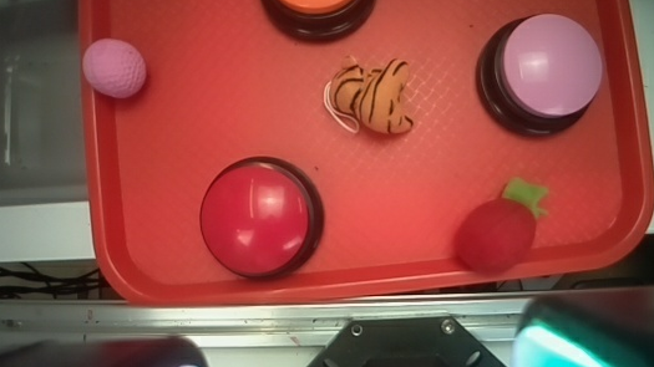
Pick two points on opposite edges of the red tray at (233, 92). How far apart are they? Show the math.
Real span ≈ 40.0 cm
Edges: (85, 112), (640, 88)
Span in pixels = √((640 − 85)² + (112 − 88)²) = 556 px
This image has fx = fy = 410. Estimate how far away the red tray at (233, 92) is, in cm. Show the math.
Depth = focal length × real span / span in pixels = 410 × 40.0 / 556 = 29.5 cm
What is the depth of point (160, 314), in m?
0.282
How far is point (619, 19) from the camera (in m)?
0.293
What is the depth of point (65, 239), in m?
0.285
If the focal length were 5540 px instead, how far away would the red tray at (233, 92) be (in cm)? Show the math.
Depth = focal length × real span / span in pixels = 5540 × 40.0 / 556 = 398.6 cm
